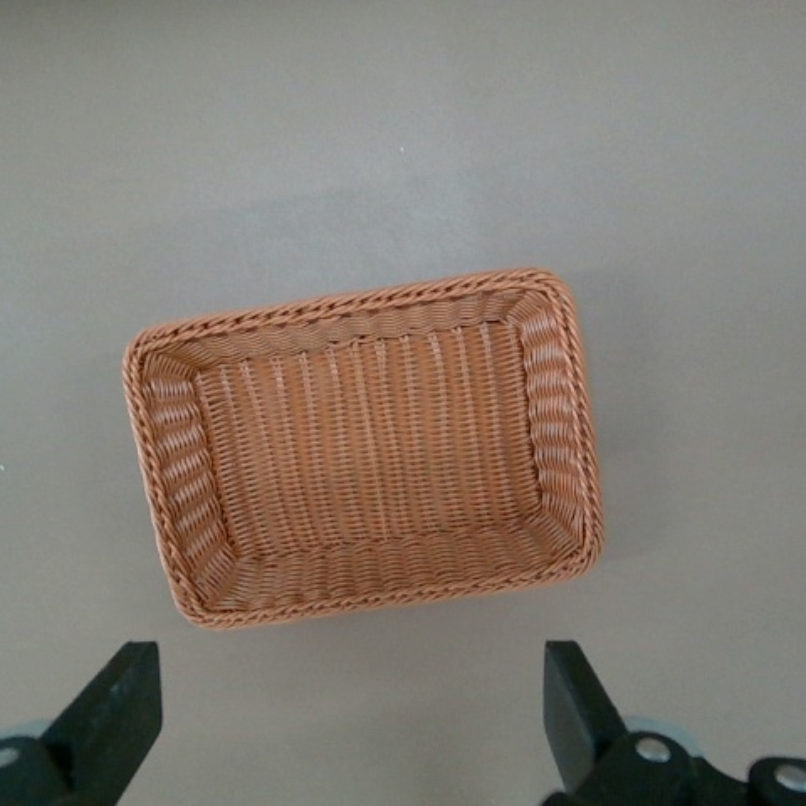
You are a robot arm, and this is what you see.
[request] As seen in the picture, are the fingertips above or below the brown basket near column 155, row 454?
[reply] below
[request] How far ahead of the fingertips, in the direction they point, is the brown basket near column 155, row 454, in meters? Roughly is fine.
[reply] 0.34 m
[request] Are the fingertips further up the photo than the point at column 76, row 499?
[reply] no
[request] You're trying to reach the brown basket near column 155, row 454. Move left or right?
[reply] left
